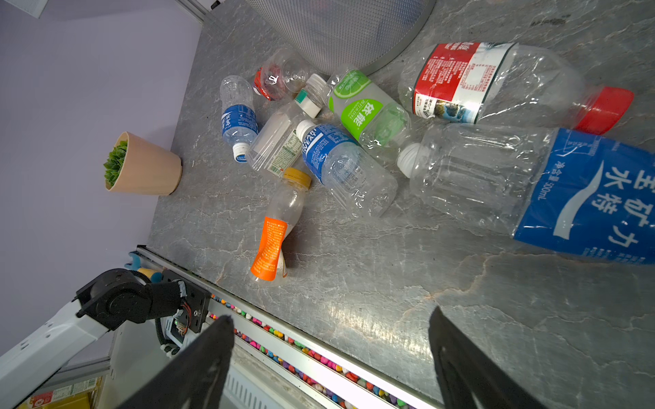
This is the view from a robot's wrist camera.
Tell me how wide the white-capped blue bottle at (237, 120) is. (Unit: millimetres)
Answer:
It's about 60 mm across.
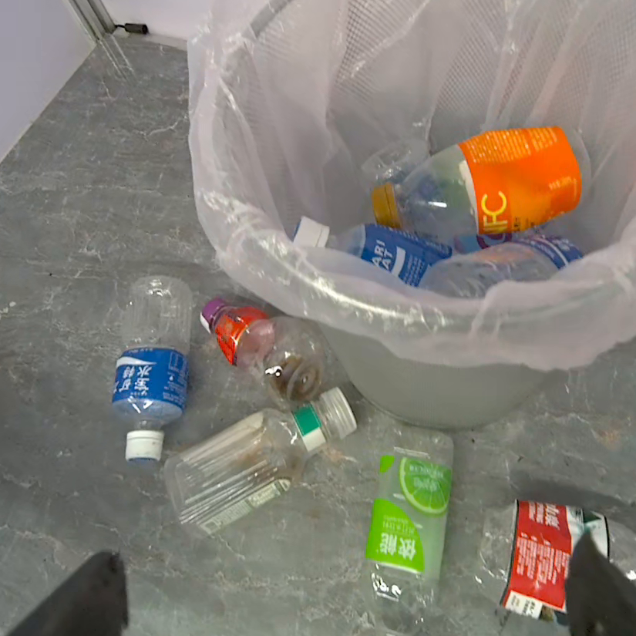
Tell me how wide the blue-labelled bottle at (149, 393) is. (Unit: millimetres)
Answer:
It's about 64 mm across.
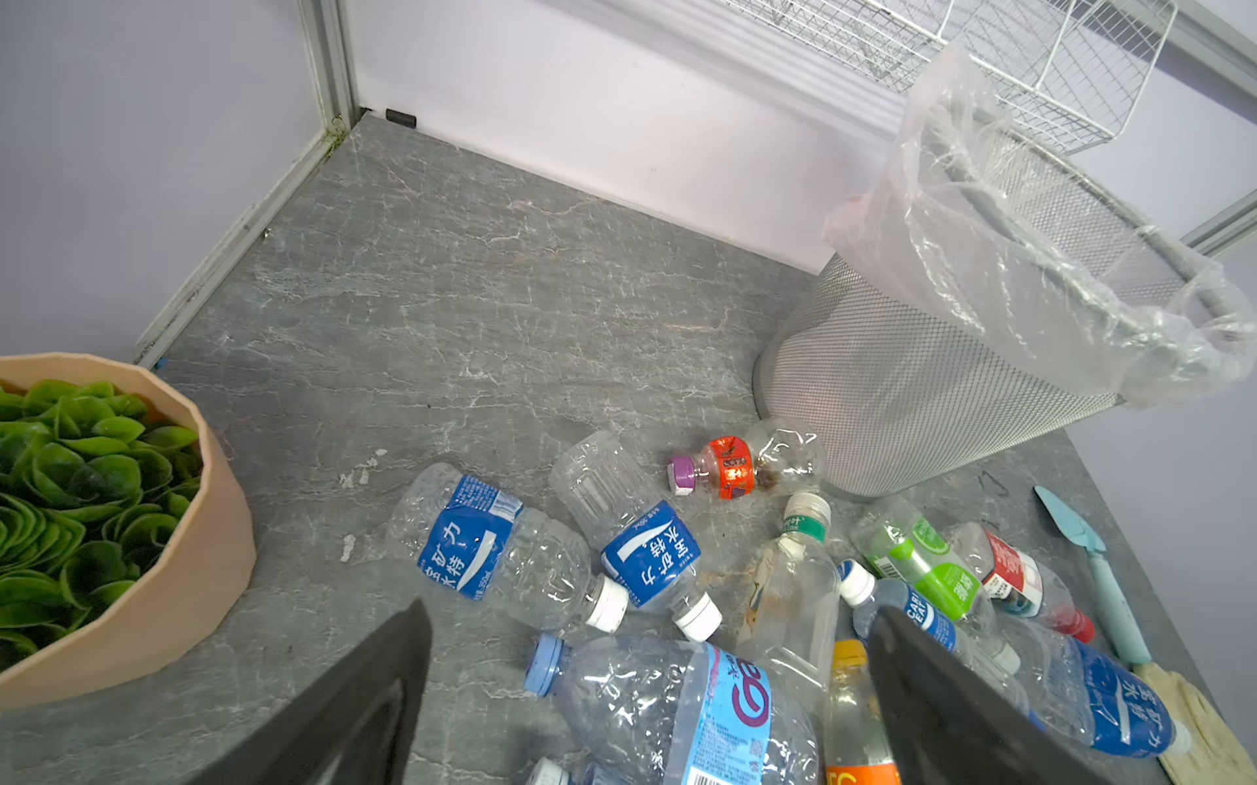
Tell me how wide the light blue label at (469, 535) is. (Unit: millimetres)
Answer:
It's about 46 mm across.
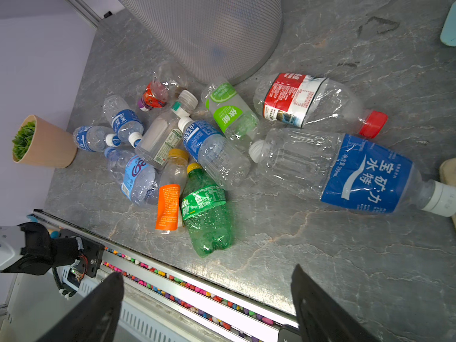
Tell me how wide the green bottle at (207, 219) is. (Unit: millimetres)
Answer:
It's about 76 mm across.
